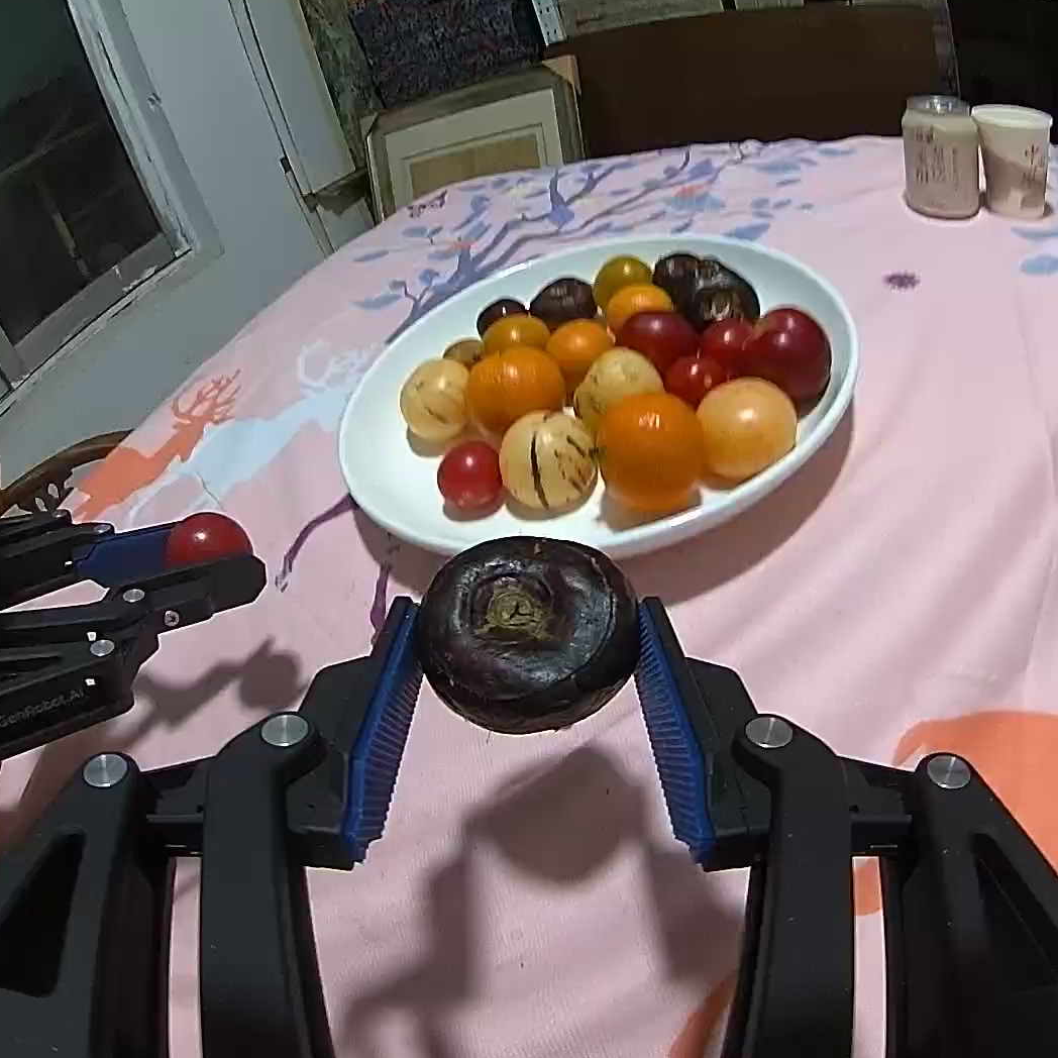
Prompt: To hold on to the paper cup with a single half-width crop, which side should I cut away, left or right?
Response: left

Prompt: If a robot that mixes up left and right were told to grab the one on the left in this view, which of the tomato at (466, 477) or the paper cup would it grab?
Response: the paper cup

